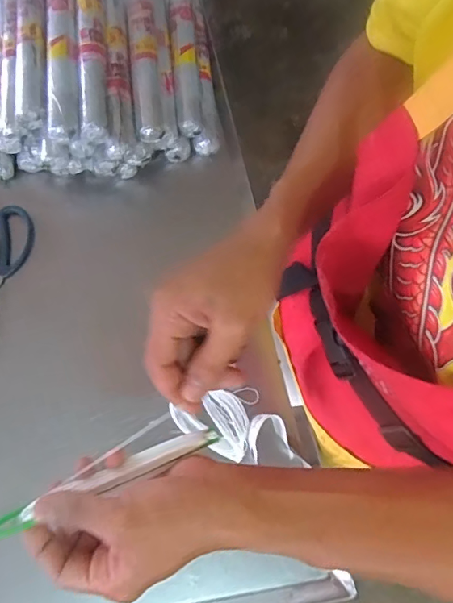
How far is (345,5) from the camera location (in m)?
1.740

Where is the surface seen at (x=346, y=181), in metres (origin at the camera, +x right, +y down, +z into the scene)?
(0.094, -0.099, 0.372)

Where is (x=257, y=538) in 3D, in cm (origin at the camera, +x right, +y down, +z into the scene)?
(1.6, 14.2, 30.9)

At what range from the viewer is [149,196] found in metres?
0.677

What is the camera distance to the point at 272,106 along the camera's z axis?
66.80 inches

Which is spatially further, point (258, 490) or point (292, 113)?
point (292, 113)

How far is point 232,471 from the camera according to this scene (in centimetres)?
33.9

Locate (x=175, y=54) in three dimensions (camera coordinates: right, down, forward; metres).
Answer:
(-0.071, -0.349, 0.592)

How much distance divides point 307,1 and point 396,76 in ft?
5.618

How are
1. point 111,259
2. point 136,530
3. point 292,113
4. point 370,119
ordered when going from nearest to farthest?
point 136,530, point 370,119, point 111,259, point 292,113

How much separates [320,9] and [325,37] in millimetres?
129

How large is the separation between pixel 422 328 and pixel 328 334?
0.463ft

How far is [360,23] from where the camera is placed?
1771mm

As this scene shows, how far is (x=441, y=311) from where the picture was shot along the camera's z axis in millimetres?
300

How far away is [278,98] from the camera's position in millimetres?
1695

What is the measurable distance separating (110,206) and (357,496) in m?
0.501

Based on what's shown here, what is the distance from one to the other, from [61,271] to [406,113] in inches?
23.41

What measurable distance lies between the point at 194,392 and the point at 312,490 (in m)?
0.096

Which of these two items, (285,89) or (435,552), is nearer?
(435,552)

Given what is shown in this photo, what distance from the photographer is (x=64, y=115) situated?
1.592ft

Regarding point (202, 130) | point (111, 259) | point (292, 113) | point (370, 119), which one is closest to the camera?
point (370, 119)

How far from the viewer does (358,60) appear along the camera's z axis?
1.216ft

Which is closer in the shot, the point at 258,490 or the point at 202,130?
the point at 258,490
